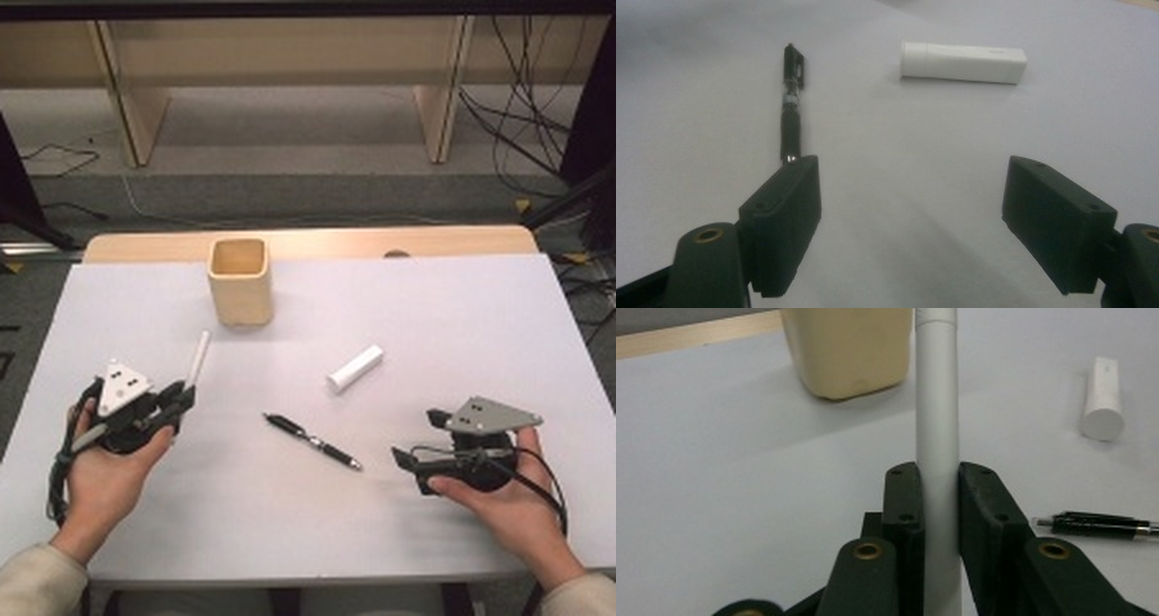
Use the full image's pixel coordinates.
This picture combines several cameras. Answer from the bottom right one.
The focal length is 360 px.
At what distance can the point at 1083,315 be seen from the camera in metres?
0.409

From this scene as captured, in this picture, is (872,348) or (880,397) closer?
(872,348)

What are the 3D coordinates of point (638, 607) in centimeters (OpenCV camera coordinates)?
(-11.4, 6.6, 17.1)

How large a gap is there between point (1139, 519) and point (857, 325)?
0.207m

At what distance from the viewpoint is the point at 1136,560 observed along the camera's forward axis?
188 millimetres

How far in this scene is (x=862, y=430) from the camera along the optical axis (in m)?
0.261

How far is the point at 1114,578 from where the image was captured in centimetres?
18.0

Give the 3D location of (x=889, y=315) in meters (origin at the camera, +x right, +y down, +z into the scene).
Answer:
(0.002, -0.098, 0.245)

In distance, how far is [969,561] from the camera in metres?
0.080

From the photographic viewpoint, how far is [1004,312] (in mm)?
410

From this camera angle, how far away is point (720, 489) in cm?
22.2

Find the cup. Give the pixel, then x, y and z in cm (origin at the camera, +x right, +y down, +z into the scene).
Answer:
[847,332], at (-2.6, -8.5, 24.0)

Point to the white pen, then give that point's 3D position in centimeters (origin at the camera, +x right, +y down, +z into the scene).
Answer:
(938, 436), at (1.3, -0.6, 9.0)

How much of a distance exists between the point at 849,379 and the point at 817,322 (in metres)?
0.048

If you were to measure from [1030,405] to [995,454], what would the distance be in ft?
0.227

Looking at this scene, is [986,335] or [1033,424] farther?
[986,335]

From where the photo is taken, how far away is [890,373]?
0.921ft

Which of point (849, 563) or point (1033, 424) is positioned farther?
point (1033, 424)

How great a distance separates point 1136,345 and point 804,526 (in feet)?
1.235
